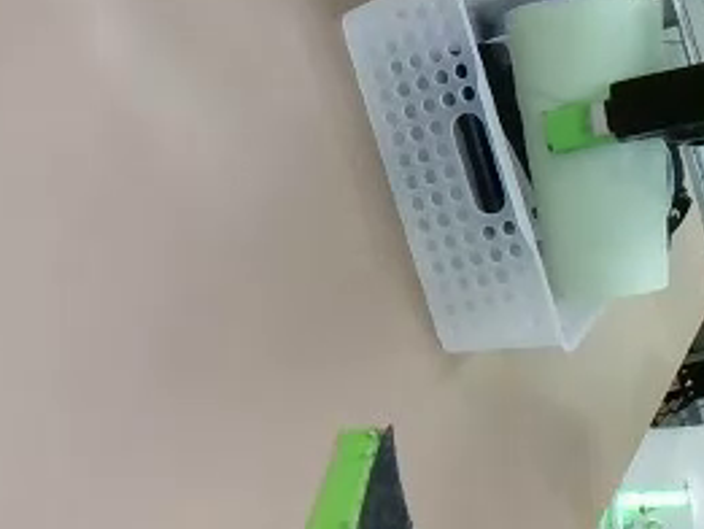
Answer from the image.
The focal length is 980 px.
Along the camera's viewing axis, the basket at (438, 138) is 495 mm out.
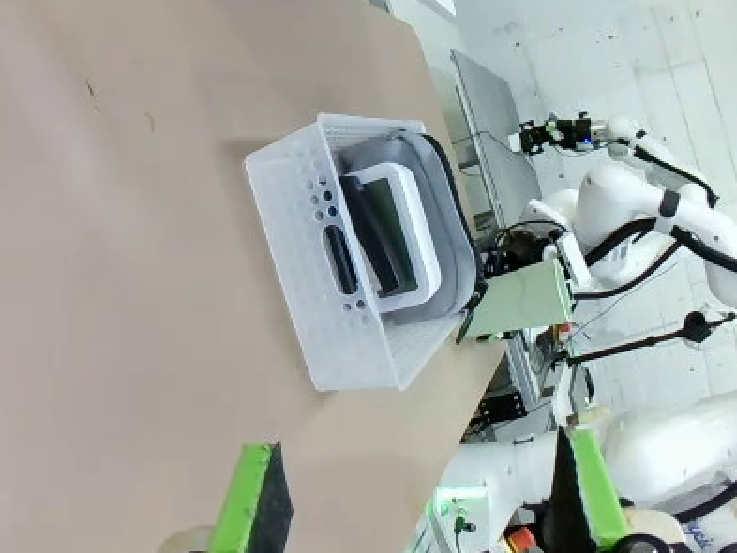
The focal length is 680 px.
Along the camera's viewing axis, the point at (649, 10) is 2777 mm out.
